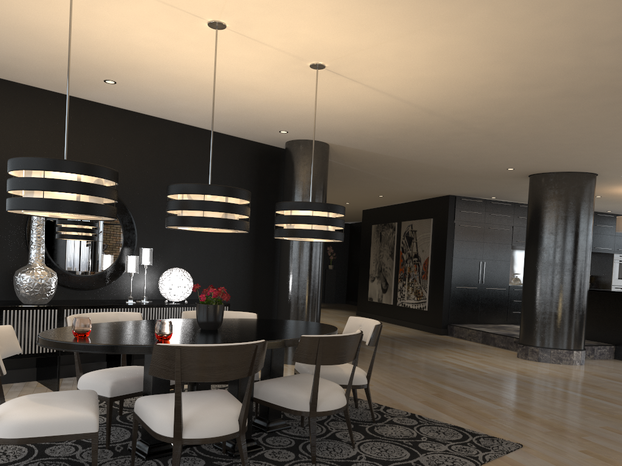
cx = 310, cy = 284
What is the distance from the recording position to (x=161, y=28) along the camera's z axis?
354 centimetres

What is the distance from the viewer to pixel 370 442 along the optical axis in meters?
3.72

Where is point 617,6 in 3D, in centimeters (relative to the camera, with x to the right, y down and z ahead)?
(169, -153, 296)

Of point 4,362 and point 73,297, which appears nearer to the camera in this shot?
point 4,362

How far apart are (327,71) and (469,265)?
720 cm

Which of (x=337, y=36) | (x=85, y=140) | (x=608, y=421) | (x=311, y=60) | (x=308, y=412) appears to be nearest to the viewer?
(x=308, y=412)

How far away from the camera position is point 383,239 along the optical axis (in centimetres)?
1267

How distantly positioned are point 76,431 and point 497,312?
31.6 feet

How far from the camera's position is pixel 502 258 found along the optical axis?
1087 centimetres

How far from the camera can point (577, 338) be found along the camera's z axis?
25.1 feet

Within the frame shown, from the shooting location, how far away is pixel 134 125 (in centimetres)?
560

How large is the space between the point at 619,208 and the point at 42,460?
11523 millimetres

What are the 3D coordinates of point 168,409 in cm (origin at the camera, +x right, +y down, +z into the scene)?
(-74, 66, 280)

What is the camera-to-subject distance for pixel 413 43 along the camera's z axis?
11.7 feet

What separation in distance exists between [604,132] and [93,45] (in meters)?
4.85

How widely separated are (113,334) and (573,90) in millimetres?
3922

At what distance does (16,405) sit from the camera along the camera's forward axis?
108 inches

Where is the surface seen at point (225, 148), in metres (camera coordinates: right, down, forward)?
(-1.02, -1.61, 6.38)

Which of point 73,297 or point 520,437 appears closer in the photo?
point 520,437

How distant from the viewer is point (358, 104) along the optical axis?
16.3 feet

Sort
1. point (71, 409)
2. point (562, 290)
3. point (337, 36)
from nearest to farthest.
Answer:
point (71, 409) → point (337, 36) → point (562, 290)

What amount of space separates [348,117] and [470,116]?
3.87 ft

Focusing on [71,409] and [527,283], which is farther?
[527,283]
